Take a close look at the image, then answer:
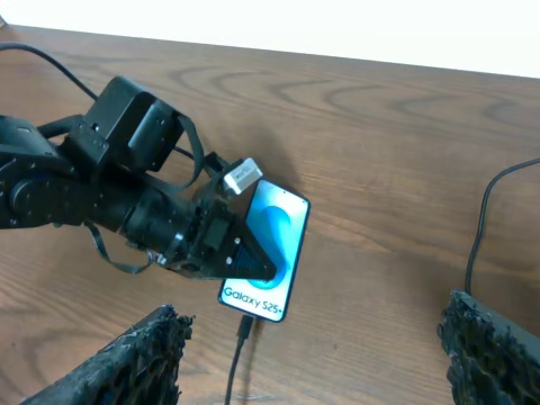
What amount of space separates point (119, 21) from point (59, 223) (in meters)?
0.639

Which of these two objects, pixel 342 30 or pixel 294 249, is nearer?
pixel 294 249

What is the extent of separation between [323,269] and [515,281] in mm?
209

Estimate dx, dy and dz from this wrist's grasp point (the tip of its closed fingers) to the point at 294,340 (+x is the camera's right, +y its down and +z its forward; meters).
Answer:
(0.018, 0.111, 0.289)

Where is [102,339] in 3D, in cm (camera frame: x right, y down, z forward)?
(-18.6, 15.3, 42.4)

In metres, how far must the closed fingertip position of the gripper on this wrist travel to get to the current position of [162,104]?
0.245

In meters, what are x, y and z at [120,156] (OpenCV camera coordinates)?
(-0.112, -0.035, 0.286)

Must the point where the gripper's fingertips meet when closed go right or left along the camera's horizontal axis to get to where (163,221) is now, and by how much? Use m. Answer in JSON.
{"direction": "left", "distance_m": 0.099}

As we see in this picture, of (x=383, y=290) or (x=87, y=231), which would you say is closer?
(x=383, y=290)

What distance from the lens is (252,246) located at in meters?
0.366

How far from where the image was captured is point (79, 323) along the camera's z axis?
0.440m

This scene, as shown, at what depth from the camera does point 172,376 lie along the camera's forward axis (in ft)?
0.330

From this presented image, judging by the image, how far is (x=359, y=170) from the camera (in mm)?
491

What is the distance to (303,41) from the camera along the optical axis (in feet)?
2.066

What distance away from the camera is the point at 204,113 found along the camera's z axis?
2.004 ft

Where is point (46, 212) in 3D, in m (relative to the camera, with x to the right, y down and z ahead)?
(-0.148, 0.006, 0.255)

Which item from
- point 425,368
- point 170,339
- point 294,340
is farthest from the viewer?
point 294,340

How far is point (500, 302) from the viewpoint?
36.3 cm

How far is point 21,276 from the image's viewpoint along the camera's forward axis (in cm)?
49.1

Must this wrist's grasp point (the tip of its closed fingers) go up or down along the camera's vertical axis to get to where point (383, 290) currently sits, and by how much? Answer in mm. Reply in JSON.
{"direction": "down", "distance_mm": 63}

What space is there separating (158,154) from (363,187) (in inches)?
10.78

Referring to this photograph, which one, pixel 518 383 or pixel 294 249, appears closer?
pixel 518 383

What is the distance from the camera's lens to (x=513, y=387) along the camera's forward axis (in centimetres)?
6.7

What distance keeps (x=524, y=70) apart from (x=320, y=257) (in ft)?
1.425

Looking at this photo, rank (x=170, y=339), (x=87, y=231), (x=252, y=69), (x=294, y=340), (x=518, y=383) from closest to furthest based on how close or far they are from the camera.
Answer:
(x=518, y=383)
(x=170, y=339)
(x=294, y=340)
(x=87, y=231)
(x=252, y=69)

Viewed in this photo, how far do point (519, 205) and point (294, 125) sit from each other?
324mm

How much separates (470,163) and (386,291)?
21.8 centimetres
